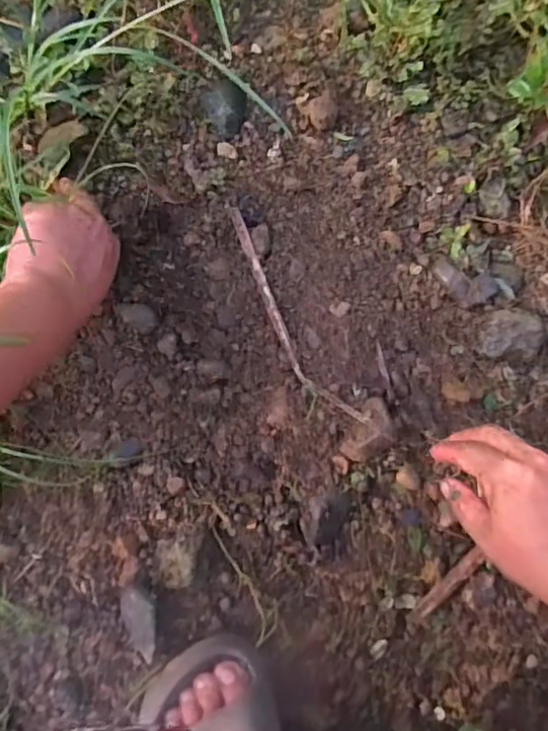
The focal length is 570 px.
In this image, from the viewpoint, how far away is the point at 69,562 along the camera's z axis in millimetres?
486

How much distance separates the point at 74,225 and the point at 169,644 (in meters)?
0.347

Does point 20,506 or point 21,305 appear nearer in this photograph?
point 21,305

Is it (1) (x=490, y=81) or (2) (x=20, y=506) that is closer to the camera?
(2) (x=20, y=506)

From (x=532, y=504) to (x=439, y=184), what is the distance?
0.326 m

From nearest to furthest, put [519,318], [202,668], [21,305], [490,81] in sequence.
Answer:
[21,305]
[202,668]
[519,318]
[490,81]

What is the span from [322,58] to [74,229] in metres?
0.310

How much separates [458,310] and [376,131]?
190mm

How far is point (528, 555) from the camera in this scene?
0.333 metres

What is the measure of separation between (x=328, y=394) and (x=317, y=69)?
312 mm

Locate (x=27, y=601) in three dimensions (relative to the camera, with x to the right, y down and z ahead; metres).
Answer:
(-0.210, 0.201, 0.485)

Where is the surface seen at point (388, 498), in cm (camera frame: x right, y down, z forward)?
(10.4, 12.1, 51.7)

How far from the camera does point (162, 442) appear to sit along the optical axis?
493 mm

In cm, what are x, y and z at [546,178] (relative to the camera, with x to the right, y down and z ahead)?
(26.6, -18.2, 55.4)

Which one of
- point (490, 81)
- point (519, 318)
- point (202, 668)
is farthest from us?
point (490, 81)

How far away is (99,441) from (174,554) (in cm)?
11.4

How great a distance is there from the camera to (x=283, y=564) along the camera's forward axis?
1.632 ft

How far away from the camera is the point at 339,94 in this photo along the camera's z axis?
0.543m

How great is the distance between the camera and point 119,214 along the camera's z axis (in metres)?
0.511

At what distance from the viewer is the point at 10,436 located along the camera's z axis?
496mm

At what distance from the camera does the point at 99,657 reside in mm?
482

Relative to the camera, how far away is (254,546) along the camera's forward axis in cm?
49.7

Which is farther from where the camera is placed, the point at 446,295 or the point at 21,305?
the point at 446,295
